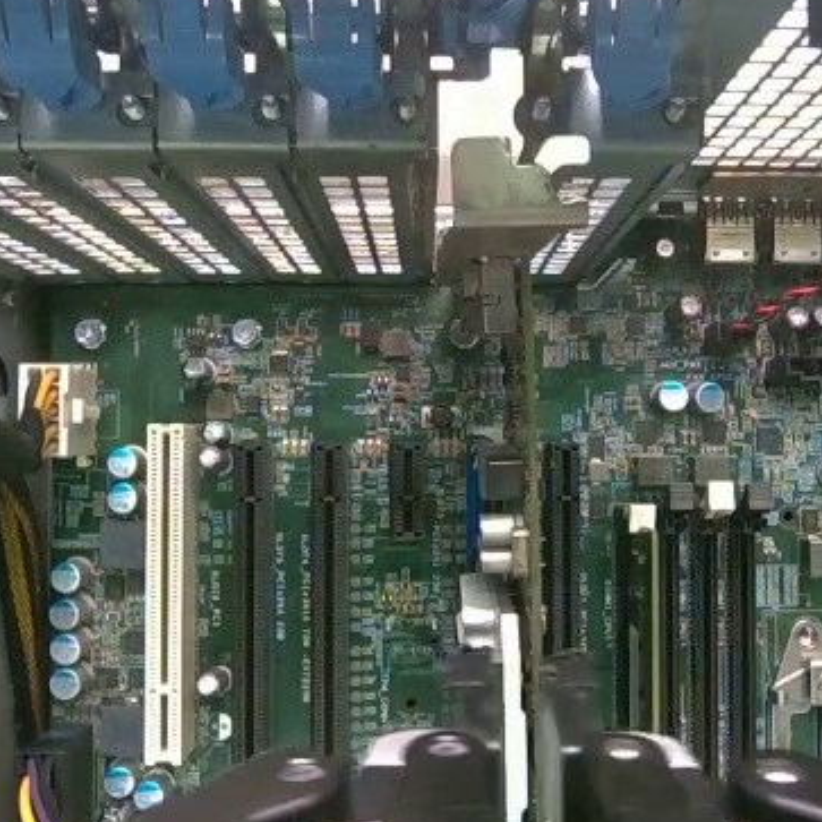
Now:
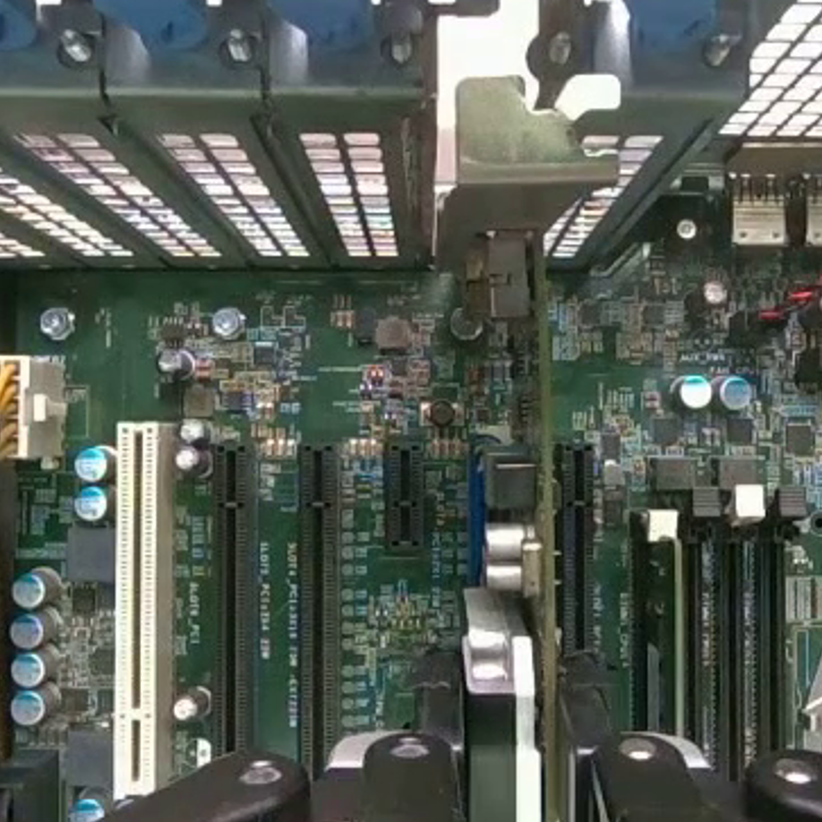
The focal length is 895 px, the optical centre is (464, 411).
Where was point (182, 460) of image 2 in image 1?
[205, 459]
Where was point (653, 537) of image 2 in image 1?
[633, 528]
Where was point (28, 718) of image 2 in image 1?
[65, 694]
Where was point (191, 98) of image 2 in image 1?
[229, 150]
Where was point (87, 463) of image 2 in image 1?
[118, 461]
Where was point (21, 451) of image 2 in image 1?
[61, 450]
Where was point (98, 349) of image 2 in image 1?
[127, 357]
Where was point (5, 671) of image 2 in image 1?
[44, 650]
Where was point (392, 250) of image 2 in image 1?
[397, 268]
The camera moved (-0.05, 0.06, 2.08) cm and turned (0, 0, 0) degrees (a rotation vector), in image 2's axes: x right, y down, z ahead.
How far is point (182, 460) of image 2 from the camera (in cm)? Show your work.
Same point in image 1: (205, 459)
Lens distortion: small
With the camera's turn undone = (205, 459) rotated by (0, 0, 0) degrees = (205, 459)
Parallax in x = 205 − 182 = 23 px
Pixels from centre = 205 − 464 = -259 px
Depth = (focal length × move right − pixels from centre × move ahead) / parallax = (895 × (-0.05) − (-259) × 2.08) / 23 = (-44.75 − (-538.72)) / 23 = 493.97 / 23 = 21.5 cm
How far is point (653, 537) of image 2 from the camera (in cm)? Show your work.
Same point in image 1: (633, 528)
Lens distortion: small
With the camera's turn undone = (633, 528) rotated by (0, 0, 0) degrees = (633, 528)
Parallax in x = 633 − 653 = -20 px
Pixels from centre = 633 − 464 = 169 px
Depth = (focal length × move right − pixels from centre × move ahead) / parallax = (895 × (-0.05) − 169 × 2.08) / (-20) = (-44.75 − 351.52) / (-20) = -396.27 / (-20) = 19.8 cm
